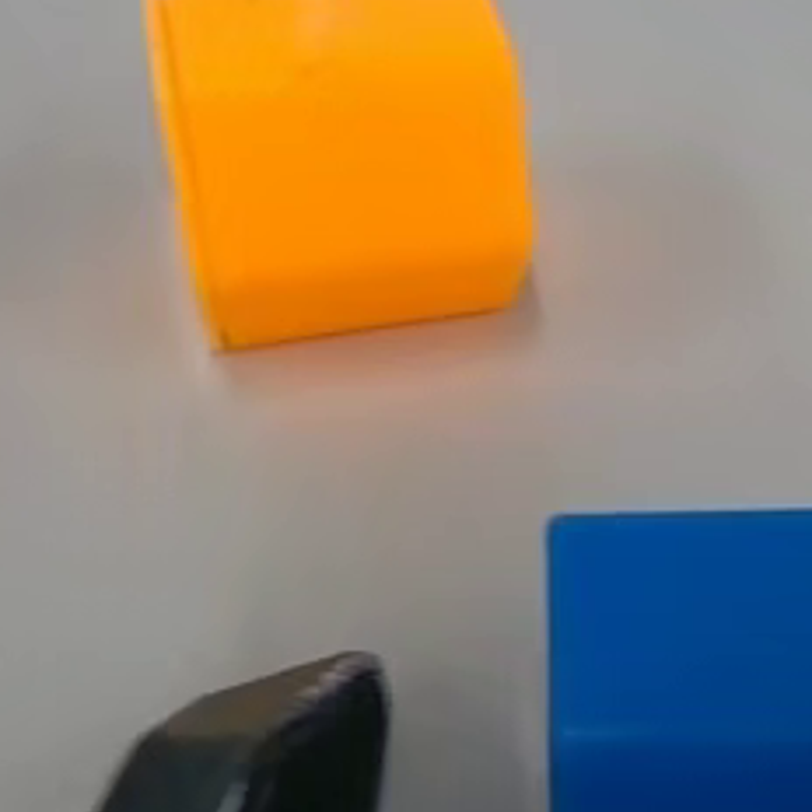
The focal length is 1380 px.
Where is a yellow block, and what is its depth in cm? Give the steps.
Location: (341, 145)
Edge pixels: (174, 167), (527, 115)
Size in the image = √((527 − 174)² + (167 − 115)²) = 357 px
Actual size ≈ 3.3 cm
Distance from the camera = focal length × actual size / size in the image = 1380 × 3.3 / 357 = 12.8 cm
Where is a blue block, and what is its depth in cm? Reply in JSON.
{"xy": [799, 747], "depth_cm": 8.0}
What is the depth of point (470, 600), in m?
0.115
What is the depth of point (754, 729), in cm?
8.0
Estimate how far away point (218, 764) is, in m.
0.079
